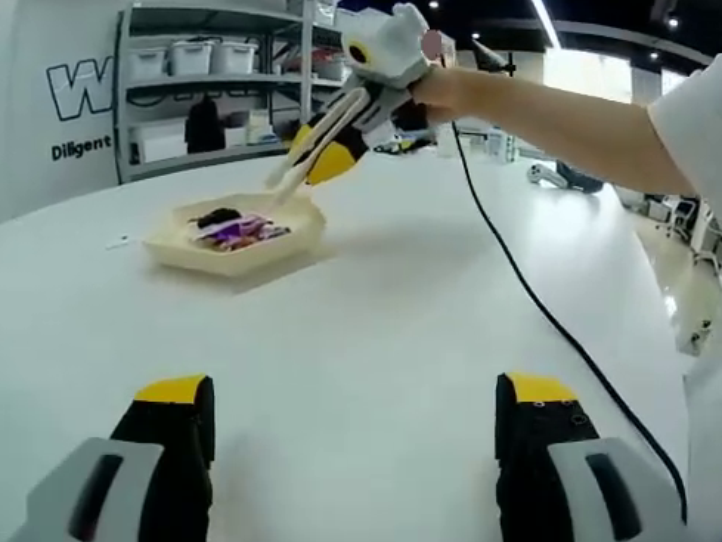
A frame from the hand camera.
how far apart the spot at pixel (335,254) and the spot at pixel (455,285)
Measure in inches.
5.0 in
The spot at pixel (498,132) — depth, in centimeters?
The camera is 111.4 cm from the spot at pixel (498,132).
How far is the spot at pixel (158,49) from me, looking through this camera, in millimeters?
Approximately 1360 mm.
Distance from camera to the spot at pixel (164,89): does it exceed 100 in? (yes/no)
No.
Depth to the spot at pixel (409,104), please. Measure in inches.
I'd estimate 10.8 in.
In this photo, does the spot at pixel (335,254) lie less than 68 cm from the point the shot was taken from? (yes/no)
Yes.
